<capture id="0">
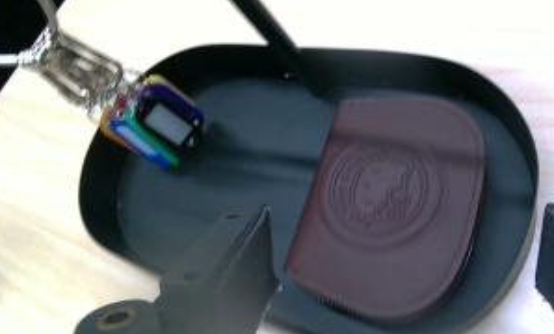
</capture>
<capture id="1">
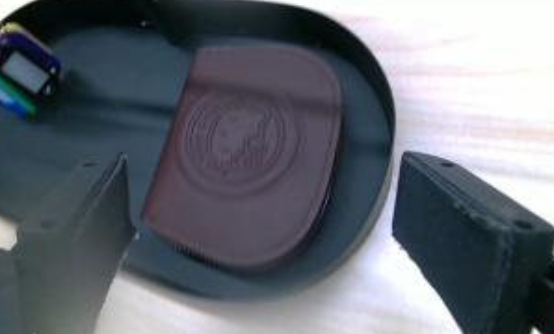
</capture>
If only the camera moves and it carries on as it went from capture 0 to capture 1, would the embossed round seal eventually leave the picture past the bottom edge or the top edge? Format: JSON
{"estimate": "the top edge"}
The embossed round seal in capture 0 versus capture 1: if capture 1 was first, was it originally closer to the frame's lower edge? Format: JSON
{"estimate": "no"}
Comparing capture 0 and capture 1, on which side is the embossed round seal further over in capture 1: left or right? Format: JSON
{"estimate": "left"}
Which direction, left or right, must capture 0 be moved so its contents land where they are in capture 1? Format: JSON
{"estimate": "left"}
